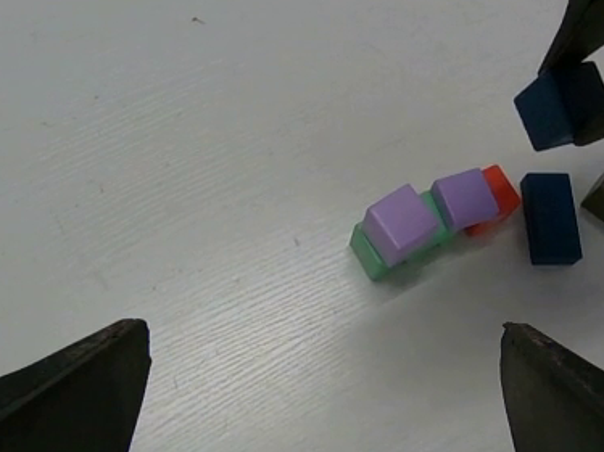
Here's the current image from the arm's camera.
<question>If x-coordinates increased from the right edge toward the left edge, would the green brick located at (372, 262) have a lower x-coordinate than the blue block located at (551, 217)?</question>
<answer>no</answer>
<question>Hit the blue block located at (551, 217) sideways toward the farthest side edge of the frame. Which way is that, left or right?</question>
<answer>left</answer>
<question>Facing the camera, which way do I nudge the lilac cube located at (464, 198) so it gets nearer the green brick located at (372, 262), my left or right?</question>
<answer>right</answer>
